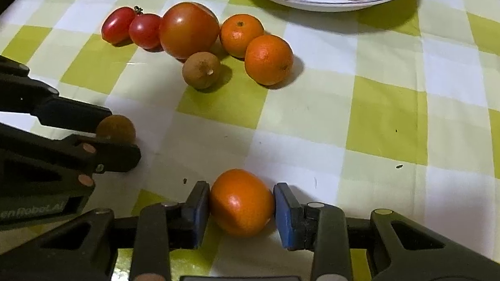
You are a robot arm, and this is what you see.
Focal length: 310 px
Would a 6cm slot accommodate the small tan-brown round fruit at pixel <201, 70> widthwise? yes
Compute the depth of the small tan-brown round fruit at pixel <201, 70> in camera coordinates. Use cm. 19.9cm
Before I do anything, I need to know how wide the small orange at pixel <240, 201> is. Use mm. 29mm
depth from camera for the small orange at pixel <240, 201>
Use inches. 5.1in
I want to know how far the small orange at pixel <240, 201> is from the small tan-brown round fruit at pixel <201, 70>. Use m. 0.100m
